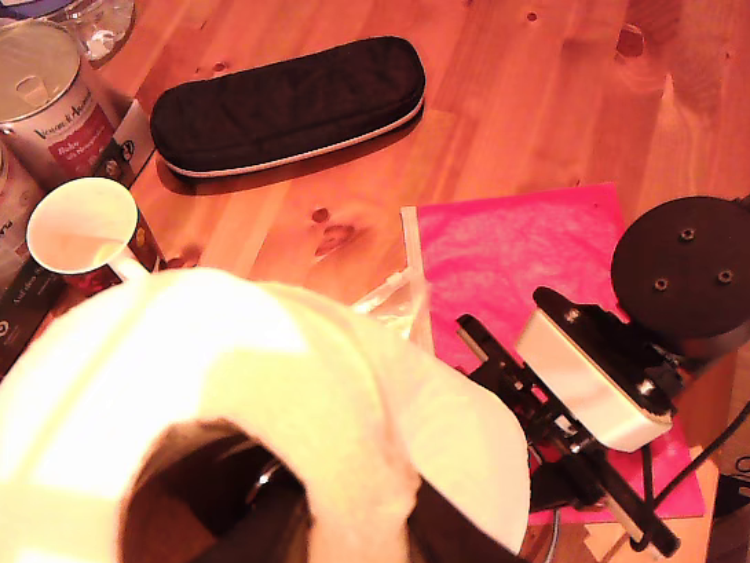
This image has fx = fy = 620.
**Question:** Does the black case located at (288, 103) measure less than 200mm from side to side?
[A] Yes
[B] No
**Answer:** [A]

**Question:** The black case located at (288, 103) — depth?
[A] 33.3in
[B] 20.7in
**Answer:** [B]

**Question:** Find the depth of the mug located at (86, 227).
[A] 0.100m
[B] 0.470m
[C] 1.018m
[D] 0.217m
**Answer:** [B]

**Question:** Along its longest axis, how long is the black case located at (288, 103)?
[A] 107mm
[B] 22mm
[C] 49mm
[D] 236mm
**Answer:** [D]

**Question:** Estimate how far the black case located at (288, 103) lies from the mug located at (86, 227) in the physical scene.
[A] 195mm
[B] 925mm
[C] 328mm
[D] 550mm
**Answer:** [A]

